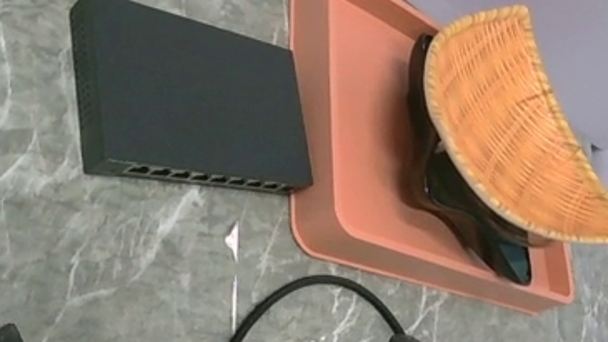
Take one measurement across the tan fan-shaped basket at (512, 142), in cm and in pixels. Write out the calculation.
True size ≈ 19.8 cm
Opposite edges: (457, 20), (567, 241)
Size in the image = √((567 − 457)² + (241 − 20)²) = 247 px
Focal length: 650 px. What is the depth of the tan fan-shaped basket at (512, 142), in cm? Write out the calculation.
Depth = focal length × true size / size in the image = 650 × 19.8 / 247 = 52.1 cm
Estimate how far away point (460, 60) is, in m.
0.535
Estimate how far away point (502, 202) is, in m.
0.476
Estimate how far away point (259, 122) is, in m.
0.421
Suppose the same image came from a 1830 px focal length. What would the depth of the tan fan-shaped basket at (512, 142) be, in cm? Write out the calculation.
Depth = focal length × true size / size in the image = 1830 × 19.8 / 247 = 146.7 cm
